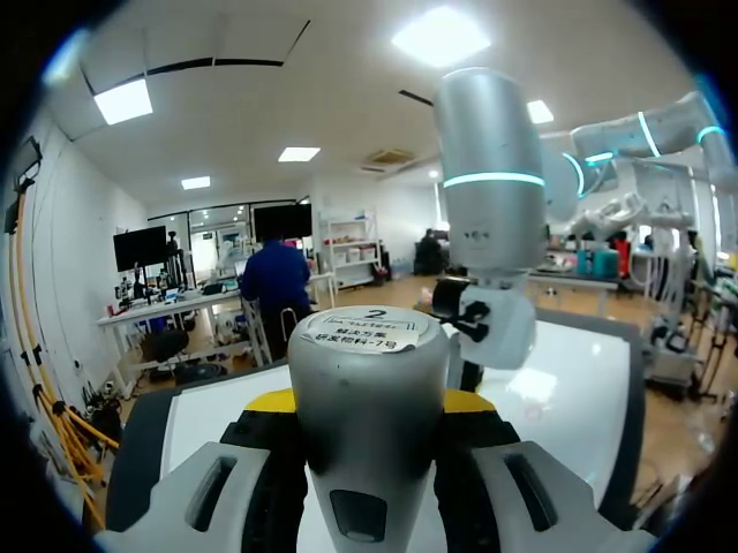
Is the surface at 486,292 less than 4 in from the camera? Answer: no
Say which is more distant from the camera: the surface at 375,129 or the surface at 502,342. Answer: the surface at 375,129
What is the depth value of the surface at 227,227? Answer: about 194.6 in
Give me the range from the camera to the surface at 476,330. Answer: about 7.8 in
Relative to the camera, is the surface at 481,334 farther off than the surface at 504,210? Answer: yes
